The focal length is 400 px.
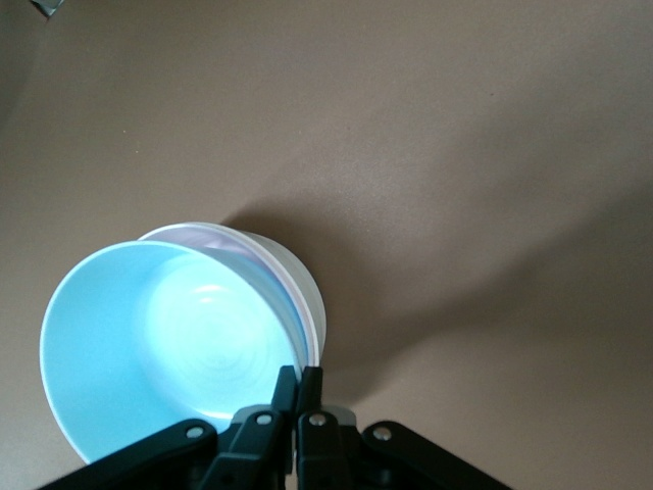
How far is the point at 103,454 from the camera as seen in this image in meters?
0.17

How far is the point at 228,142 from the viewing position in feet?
0.74

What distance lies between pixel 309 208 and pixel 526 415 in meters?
0.15

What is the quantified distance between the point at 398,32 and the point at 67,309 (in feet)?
0.64

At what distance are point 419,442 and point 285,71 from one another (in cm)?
18.7

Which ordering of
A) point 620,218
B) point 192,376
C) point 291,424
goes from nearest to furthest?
1. point 291,424
2. point 620,218
3. point 192,376

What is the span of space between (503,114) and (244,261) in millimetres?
135

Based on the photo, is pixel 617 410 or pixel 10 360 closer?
pixel 617 410

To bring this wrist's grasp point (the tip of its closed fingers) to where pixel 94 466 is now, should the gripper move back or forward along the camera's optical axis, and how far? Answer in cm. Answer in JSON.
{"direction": "back", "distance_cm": 6.7}

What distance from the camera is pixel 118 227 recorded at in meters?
0.26

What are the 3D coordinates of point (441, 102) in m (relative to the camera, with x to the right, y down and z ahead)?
(0.054, -0.069, 0.189)

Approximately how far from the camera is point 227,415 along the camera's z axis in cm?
20.1

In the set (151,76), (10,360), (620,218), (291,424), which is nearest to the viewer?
(291,424)

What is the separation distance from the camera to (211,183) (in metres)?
0.23

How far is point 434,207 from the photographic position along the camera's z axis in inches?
7.76

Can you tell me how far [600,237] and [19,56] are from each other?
0.37 metres

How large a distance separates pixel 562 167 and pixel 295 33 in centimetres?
14.8

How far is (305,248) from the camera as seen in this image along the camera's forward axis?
8.70 inches

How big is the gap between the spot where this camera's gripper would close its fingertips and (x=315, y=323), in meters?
0.04

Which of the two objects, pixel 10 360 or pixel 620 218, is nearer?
pixel 620 218

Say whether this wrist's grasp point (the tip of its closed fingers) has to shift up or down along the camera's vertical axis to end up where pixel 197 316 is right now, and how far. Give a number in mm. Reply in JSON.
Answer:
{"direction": "up", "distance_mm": 25}

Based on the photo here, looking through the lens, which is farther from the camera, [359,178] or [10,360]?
[10,360]

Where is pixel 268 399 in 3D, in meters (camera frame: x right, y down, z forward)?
(-0.030, 0.076, 0.197)

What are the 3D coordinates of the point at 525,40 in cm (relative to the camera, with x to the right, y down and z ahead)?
(8.8, -9.2, 17.5)

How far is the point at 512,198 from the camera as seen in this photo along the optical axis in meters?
0.18

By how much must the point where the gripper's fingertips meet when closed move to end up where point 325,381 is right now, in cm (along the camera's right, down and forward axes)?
(0.9, 1.8, 6.5)

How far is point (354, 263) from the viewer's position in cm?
21.4
